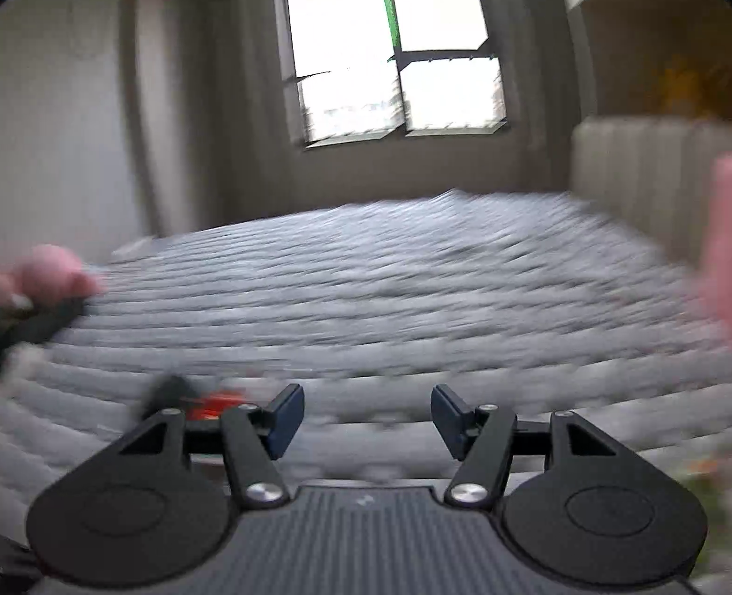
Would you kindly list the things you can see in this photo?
I can see a black gripper, a bed with a ridged grey cover, a pale headboard, a window, curtains, and blurry pink, red and dark items.
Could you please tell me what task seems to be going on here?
The gripper is open and empty, perhaps about to pick up or tidy items, but the exact task isn't clear.
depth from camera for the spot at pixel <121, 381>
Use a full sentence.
The spot at pixel <121, 381> has a depth from the camera of 43.8 centimeters.
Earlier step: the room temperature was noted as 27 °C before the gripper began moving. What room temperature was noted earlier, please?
27 °C
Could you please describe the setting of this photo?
It looks like a dim bedroom, with the camera looking across a bed towards a bright window.
